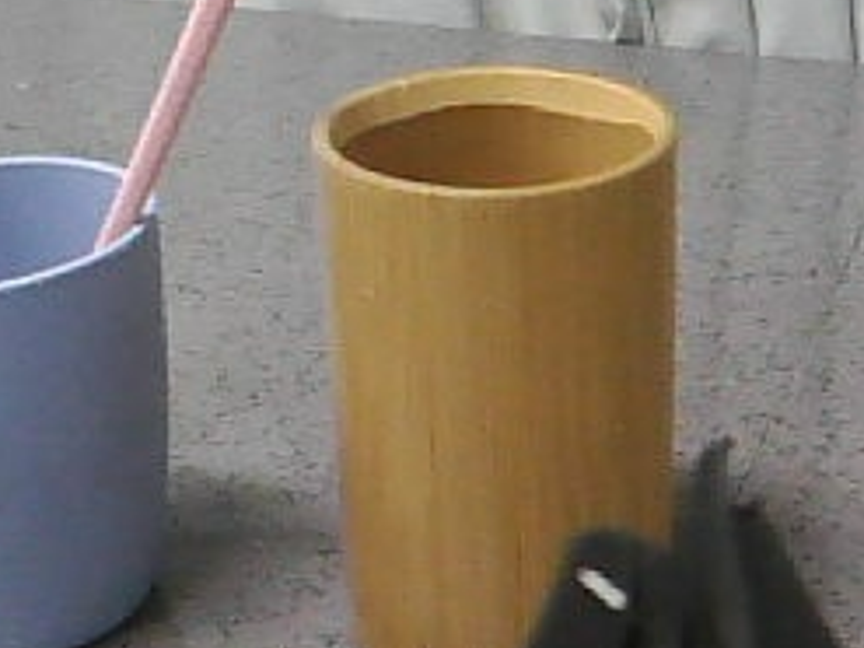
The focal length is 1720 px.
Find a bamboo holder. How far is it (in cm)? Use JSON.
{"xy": [501, 197], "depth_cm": 33.9}
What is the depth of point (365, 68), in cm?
82.0
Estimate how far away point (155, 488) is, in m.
0.42
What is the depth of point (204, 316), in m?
0.59
